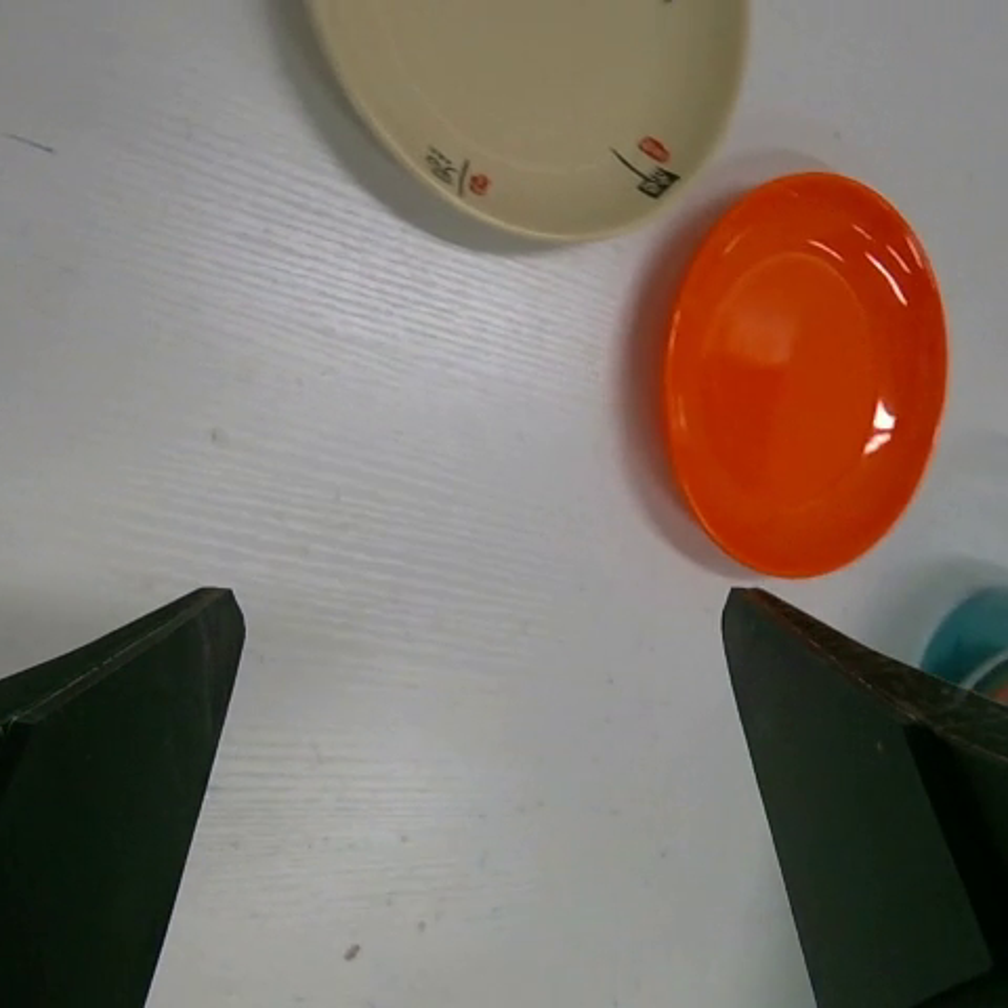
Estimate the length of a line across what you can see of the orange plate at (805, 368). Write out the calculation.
True size ≈ 14.9 cm
Edge pixels: (805, 175), (805, 576)
Size in pixels = 576 - 175 = 401 px
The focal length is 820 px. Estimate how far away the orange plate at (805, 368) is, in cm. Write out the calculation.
Depth = focal length × true size / size in pixels = 820 × 14.9 / 401 = 30.5 cm
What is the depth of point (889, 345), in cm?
33.7
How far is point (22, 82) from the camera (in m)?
0.193
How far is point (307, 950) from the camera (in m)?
0.260
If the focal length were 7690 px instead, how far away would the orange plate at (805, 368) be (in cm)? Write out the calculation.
Depth = focal length × true size / size in pixels = 7690 × 14.9 / 401 = 285.7 cm
